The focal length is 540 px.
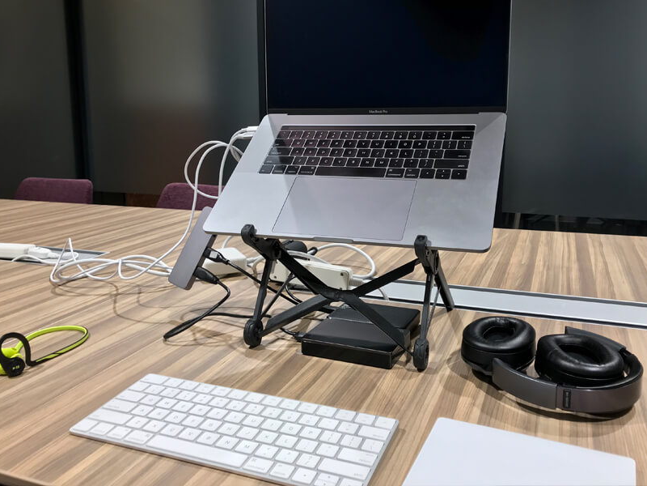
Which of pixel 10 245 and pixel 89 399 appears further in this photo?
pixel 10 245

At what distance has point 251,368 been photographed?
26.4 inches

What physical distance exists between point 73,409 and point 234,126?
3.53 metres

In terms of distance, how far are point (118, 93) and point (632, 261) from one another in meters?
4.01

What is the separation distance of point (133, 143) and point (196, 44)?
0.94 meters

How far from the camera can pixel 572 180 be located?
10.1 ft

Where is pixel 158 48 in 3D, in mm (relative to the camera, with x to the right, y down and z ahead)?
(-1210, -1432, 4023)

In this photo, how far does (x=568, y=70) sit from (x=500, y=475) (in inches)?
120

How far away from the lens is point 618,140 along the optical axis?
9.73ft

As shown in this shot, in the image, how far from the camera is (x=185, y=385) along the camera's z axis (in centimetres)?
61

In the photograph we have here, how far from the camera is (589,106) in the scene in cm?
299

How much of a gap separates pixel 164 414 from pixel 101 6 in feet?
14.4

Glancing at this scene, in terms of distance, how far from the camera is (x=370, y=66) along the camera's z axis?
2.68 ft

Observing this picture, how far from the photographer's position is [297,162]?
0.82 meters

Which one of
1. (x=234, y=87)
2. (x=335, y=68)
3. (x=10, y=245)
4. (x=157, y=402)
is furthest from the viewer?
(x=234, y=87)

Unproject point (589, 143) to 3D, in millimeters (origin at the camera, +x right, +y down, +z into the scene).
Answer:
(1499, -557, 3018)

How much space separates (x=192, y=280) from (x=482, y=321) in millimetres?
473

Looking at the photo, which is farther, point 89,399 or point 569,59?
point 569,59

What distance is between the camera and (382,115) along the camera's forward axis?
828mm

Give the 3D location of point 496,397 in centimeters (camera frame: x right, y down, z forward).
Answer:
(19, 17, 59)

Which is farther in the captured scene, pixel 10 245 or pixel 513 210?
pixel 513 210

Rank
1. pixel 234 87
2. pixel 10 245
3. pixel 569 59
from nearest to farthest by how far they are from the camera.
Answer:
1. pixel 10 245
2. pixel 569 59
3. pixel 234 87

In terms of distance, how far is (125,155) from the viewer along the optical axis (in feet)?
14.2
